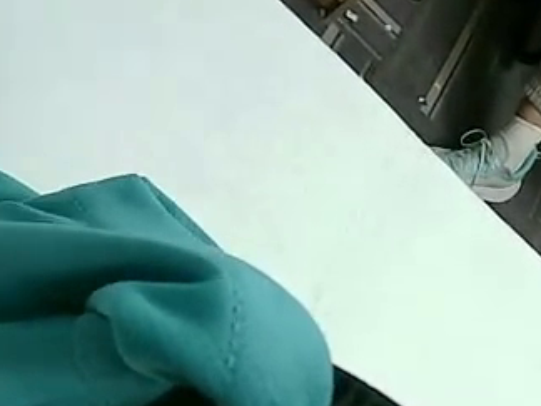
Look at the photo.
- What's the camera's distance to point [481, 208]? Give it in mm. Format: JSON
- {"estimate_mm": 466}
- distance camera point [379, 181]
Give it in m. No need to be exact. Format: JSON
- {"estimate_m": 0.43}
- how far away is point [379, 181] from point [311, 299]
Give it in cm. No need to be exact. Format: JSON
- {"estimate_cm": 9}
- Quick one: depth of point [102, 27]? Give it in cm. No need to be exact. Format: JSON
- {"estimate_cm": 38}
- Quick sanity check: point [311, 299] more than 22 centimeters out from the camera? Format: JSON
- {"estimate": true}
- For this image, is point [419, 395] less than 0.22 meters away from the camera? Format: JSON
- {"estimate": false}
